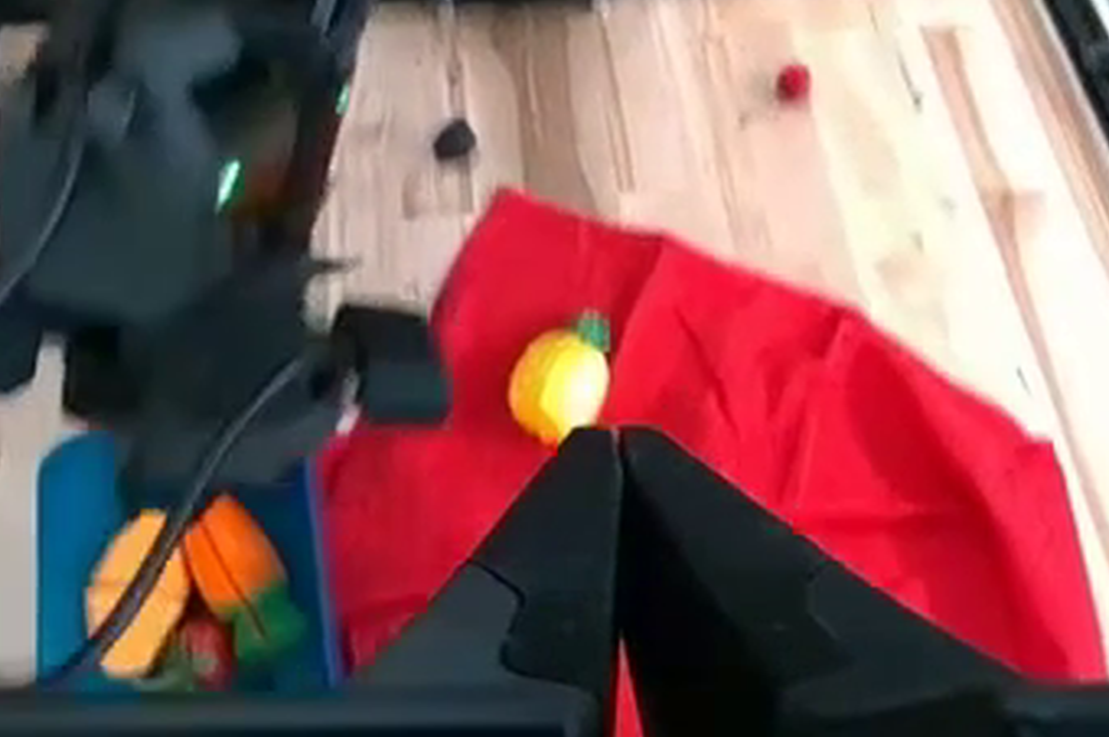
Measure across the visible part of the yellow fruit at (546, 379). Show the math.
True size ≈ 5.1 cm
Opposite edges: (510, 379), (608, 379)
Size in the image = 608 − 510 = 98 px
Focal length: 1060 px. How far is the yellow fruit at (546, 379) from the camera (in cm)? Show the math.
Depth = focal length × true size / size in the image = 1060 × 5.1 / 98 = 55.2 cm
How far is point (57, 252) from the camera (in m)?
0.277
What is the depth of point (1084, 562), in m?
0.517
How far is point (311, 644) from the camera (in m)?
0.501
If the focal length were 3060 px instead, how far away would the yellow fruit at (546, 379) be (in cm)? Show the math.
Depth = focal length × true size / size in the image = 3060 × 5.1 / 98 = 159.2 cm
